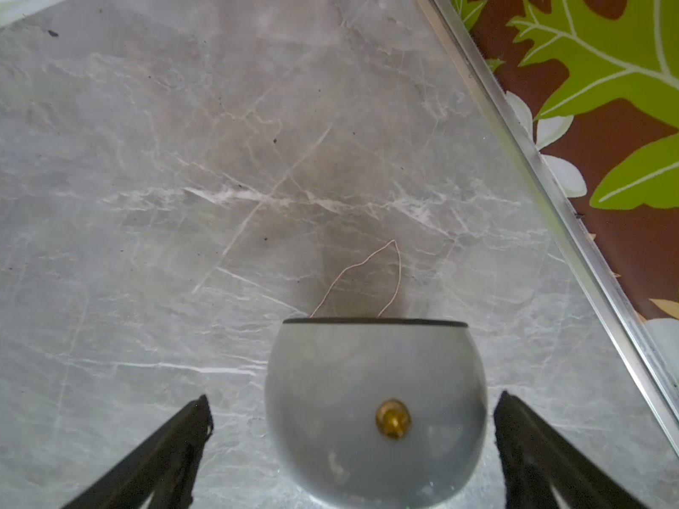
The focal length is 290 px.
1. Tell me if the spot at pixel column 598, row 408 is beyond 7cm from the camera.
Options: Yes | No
Yes
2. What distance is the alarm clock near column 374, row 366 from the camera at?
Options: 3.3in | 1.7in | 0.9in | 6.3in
3.3in
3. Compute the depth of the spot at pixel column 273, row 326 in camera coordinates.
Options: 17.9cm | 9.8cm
17.9cm
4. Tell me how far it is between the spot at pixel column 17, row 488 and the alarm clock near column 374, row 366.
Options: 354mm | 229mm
229mm
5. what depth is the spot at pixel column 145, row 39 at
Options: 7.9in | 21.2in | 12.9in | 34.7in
7.9in
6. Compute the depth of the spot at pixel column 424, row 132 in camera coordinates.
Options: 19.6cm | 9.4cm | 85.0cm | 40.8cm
19.6cm
